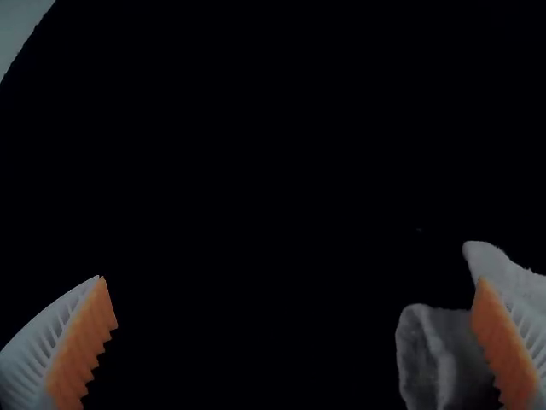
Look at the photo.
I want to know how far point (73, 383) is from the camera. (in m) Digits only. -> 0.085
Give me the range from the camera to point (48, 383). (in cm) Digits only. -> 7.6
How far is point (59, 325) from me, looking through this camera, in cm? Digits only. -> 9.0
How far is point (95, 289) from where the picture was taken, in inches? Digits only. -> 4.0
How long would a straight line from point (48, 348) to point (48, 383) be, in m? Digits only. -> 0.009
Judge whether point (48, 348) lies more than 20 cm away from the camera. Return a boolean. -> False
